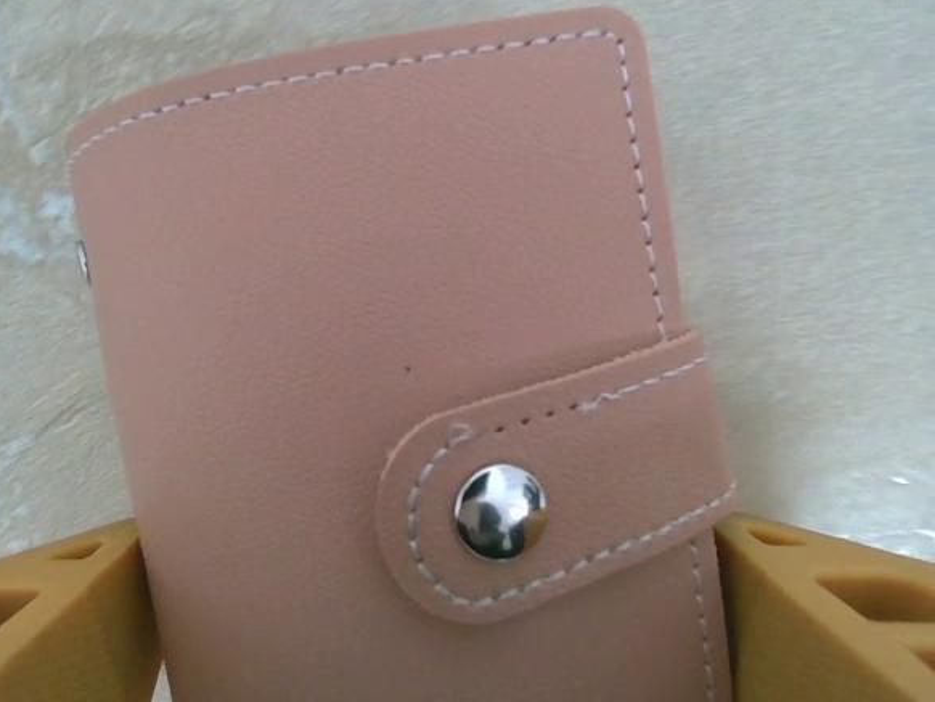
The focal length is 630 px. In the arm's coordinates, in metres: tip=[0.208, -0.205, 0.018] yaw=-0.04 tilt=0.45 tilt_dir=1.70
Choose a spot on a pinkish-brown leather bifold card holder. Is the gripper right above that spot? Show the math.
Pinkish-brown leather bifold card holder: at (373, 333)
Where the gripper would land: (419, 541)
Gap right in the image ≈ -0.003 m
Gap up in the image ≈ 0.032 m
Image right, in the arm's axes = (cos(yaw), sin(yaw)) = (cos(-0.04), sin(-0.04)) = (0.999, -0.040)
Image up, in the arm's axes = (-sin(yaw), cos(yaw)) = (0.040, 0.999)
Move = gap right · image right + gap up · image up = -0.003 · (0.999, -0.040) + 0.032 · (0.040, 0.999) = (-0.002, 0.032) m
Goal = tip + move = (0.208, -0.205) + (-0.002, 0.032) = (0.206, -0.173) m
Length of the move = √((-0.002)² + 0.032²) = 0.032 m
Lined up (within 0.02 m)? 0.032 ≥ 0.02, so no
